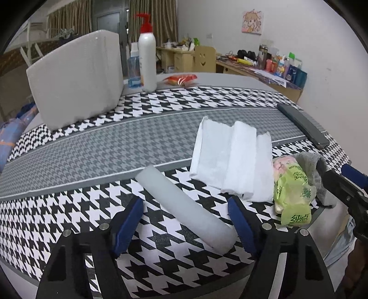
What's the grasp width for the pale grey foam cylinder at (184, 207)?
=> 2.2 cm
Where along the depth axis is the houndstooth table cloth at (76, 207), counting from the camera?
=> 11.0 cm
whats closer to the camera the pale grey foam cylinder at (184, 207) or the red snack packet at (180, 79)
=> the pale grey foam cylinder
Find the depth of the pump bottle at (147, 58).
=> 23.3 cm
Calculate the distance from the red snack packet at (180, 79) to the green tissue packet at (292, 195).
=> 33.6 cm
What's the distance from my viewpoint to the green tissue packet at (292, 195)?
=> 9.4 cm
